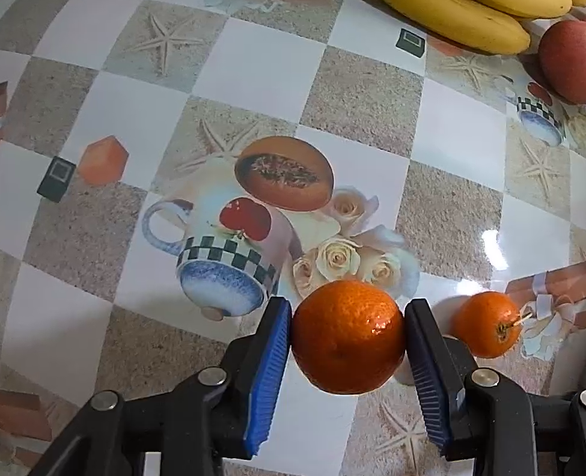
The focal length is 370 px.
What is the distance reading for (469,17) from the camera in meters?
0.201

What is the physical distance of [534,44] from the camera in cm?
24.3

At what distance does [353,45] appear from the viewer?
0.702ft

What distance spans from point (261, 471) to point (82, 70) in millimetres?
255

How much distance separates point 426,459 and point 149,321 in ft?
0.548

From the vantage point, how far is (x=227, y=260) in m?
0.185

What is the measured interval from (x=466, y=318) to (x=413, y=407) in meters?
0.057

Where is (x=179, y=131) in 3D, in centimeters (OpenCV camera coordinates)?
(-6.5, -5.8, 19.4)

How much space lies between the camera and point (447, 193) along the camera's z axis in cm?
20.1

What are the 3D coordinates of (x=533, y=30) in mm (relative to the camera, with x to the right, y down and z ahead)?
(216, -190, 245)

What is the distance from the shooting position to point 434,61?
0.219 m

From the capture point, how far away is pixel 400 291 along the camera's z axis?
7.48 inches

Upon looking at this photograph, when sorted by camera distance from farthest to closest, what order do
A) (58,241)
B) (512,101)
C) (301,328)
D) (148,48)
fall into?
(512,101) > (148,48) > (58,241) > (301,328)

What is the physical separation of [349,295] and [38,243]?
0.572 feet

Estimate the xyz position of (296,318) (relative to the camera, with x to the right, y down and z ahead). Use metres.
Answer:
(0.001, 0.027, 0.120)

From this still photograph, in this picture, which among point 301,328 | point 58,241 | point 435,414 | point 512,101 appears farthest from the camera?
point 512,101

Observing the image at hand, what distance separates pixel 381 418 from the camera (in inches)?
6.93

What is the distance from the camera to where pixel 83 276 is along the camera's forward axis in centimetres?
17.5

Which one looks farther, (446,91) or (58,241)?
(446,91)

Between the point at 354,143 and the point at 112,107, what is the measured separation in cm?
14.6

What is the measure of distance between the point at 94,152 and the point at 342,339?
0.170 m

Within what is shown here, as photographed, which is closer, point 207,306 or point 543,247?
point 207,306

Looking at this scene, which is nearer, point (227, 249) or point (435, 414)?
point (435, 414)
